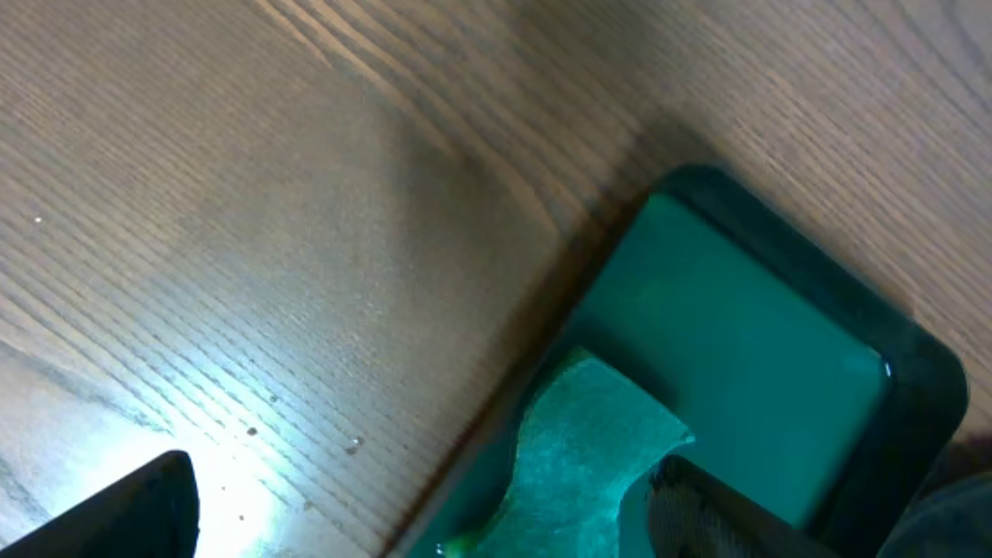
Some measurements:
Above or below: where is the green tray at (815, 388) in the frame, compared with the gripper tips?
above

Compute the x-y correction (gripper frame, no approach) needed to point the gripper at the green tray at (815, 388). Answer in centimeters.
20.6 cm to the right, 11.2 cm down

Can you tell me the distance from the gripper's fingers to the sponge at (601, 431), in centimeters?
~18.7 cm

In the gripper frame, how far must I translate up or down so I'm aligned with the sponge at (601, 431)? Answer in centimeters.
10.3 cm down

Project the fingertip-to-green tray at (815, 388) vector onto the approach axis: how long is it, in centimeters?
~17.6 cm

